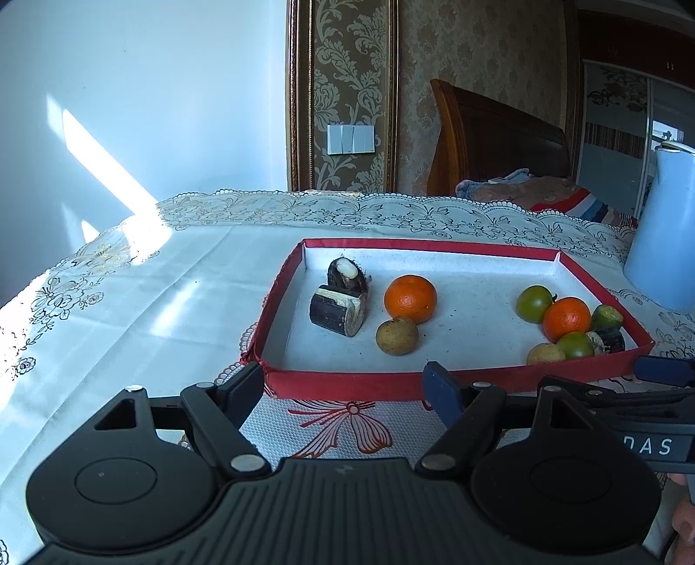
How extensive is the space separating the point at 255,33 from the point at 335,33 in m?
0.233

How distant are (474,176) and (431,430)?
49.88 inches

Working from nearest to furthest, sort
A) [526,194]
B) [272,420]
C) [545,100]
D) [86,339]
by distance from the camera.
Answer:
[272,420] → [86,339] → [526,194] → [545,100]

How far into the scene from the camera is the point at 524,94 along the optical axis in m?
1.522

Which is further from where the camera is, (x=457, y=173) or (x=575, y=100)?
(x=575, y=100)

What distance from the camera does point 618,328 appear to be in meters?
0.218

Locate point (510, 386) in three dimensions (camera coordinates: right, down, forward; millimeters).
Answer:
(107, 63, 183)

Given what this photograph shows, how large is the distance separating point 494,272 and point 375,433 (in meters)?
0.253

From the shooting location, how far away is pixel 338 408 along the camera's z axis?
7.59 inches

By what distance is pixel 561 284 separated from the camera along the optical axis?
32.8cm

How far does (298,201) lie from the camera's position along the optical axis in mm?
594

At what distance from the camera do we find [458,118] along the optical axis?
1090 millimetres

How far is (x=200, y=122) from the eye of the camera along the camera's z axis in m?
0.703

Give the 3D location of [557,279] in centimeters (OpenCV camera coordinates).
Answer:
(26.4, -1.2, 33.9)

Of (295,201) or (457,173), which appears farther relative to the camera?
(457,173)

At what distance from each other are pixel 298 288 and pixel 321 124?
2.308ft

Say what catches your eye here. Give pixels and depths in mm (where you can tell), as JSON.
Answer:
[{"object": "pale blue electric kettle", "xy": [665, 244]}, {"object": "red-rimmed white tray", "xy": [456, 376]}, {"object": "brown longan", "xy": [396, 335], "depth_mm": 225}, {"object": "wooden bed headboard", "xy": [500, 139], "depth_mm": 1310}]

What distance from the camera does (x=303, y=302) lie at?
295mm
